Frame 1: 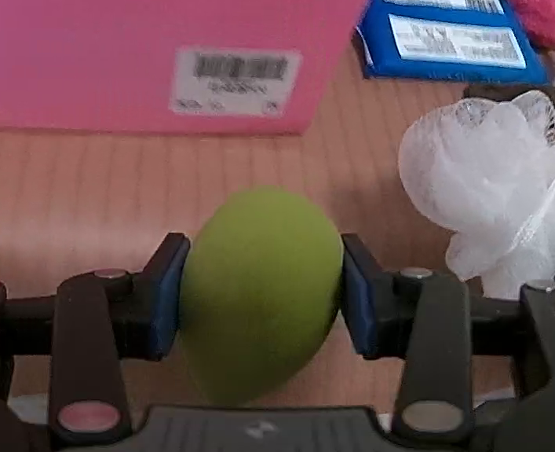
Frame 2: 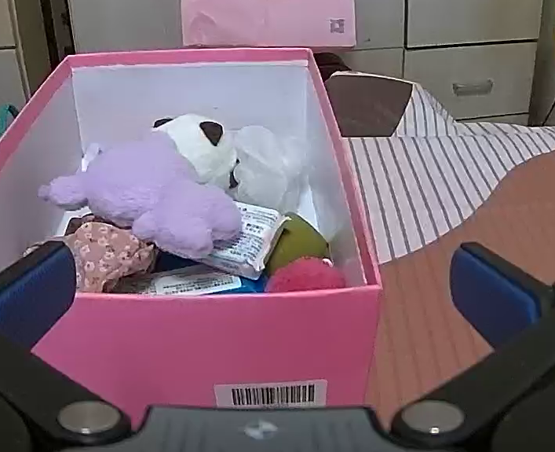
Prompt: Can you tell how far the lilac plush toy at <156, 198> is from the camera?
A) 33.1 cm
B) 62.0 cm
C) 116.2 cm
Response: A

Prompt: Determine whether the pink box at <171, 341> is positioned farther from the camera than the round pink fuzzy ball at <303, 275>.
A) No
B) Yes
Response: A

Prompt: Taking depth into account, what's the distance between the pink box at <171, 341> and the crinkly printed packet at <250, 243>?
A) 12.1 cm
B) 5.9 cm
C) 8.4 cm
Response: A

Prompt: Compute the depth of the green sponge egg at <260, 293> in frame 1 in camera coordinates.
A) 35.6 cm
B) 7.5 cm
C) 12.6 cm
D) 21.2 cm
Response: C

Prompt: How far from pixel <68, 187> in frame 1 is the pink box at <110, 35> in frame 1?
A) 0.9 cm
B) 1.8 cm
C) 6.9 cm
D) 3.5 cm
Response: C

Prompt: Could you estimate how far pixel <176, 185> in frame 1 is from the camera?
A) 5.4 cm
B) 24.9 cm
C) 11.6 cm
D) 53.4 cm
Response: B

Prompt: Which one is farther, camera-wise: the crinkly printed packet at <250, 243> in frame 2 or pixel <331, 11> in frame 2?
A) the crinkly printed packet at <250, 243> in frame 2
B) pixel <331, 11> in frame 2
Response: B

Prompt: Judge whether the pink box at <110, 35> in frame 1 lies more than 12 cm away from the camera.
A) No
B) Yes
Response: B

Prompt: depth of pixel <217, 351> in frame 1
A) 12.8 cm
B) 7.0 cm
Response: A

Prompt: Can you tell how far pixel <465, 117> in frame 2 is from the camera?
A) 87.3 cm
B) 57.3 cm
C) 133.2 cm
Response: C

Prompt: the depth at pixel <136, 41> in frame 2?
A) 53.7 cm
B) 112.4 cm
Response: B

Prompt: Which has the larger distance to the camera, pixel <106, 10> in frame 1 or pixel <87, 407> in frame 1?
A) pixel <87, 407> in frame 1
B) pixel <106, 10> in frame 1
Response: B

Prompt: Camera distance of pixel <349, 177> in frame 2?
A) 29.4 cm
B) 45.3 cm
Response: A

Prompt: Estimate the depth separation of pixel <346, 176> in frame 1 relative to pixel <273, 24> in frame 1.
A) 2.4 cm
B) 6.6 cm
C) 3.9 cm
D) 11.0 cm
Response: B

